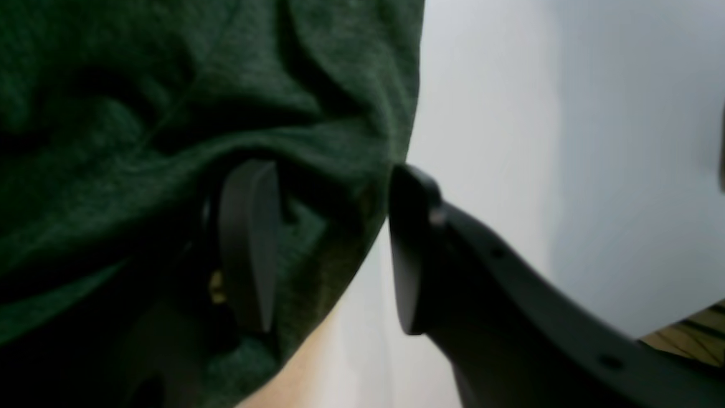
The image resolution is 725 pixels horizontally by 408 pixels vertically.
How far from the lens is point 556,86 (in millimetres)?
183

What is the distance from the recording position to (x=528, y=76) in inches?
6.85

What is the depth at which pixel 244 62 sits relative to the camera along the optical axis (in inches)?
3.87

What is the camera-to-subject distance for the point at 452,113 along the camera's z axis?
15.9 cm

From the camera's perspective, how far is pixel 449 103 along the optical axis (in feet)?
0.515

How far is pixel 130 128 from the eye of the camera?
0.095 m

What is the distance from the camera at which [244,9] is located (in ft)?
0.331

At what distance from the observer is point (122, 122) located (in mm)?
95

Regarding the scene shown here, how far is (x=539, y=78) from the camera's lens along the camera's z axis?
178 mm
